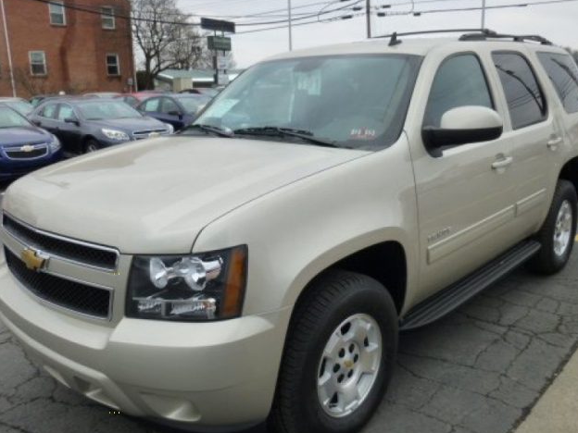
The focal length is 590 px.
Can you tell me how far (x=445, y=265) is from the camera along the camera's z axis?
10.9 feet

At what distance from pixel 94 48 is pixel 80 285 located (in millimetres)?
39952

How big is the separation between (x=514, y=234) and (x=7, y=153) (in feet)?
30.6

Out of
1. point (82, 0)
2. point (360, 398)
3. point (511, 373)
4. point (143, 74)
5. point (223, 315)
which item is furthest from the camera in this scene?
point (143, 74)

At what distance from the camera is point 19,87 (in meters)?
35.7

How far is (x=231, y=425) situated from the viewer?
92.0 inches

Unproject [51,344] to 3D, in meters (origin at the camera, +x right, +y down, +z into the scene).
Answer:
(-1.01, 0.55, 2.50)

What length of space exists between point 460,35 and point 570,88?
1.60 m

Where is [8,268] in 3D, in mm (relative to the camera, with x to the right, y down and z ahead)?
(-1465, 274, 3082)

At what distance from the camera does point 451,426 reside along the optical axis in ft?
9.62

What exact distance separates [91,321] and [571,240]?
4.40m

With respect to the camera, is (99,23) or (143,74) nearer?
(99,23)

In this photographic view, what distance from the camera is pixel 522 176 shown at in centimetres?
402

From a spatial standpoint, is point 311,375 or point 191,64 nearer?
point 311,375

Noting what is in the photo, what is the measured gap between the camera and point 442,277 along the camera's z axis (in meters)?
3.38

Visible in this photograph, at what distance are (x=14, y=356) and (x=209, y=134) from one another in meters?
1.94

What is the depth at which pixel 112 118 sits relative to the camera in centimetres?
1307

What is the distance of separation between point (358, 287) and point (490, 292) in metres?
2.48

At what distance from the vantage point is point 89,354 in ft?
7.58

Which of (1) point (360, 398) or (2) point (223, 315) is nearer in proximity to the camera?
(2) point (223, 315)

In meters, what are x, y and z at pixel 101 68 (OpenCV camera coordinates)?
(-12.50, -9.84, 39.46)

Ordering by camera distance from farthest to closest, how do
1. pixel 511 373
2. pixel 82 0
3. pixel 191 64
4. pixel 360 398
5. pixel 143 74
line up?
pixel 191 64 > pixel 143 74 > pixel 82 0 > pixel 511 373 > pixel 360 398

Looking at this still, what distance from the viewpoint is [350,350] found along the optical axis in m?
2.77
